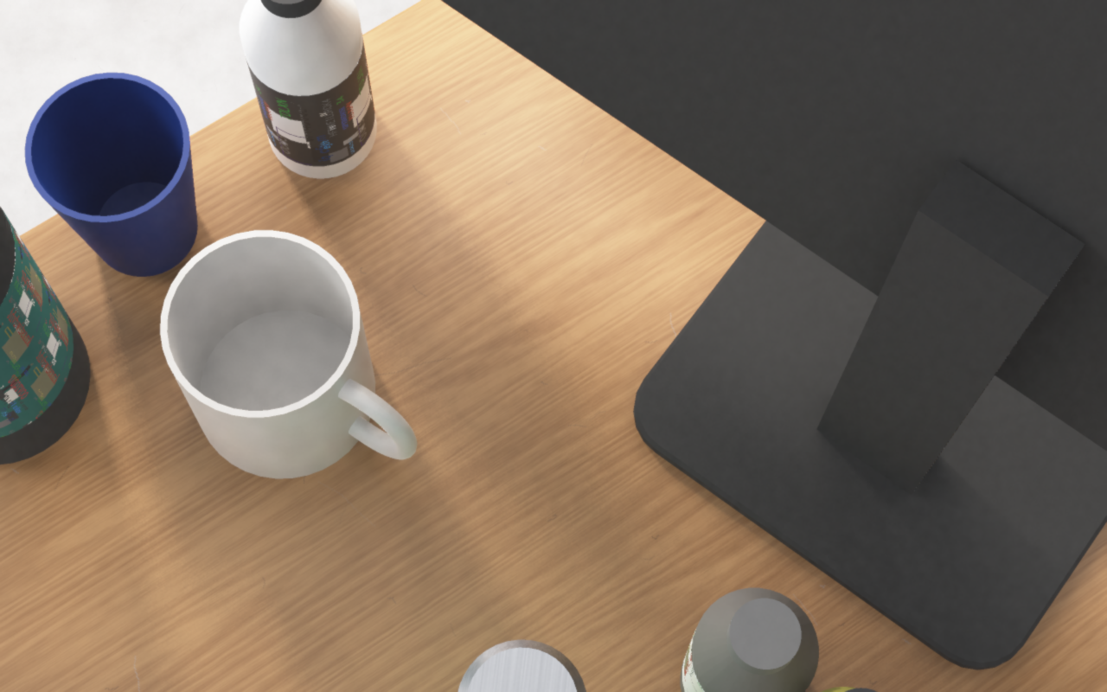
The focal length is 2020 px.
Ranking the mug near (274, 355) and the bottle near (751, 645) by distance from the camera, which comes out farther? The mug.
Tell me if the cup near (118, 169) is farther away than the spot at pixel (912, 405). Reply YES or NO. YES.
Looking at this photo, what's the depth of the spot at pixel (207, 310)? 37.7 inches.
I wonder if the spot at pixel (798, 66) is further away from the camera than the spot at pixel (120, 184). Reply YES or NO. NO.
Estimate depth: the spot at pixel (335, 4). 36.2 inches.
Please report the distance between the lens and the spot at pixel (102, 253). 38.7 inches.
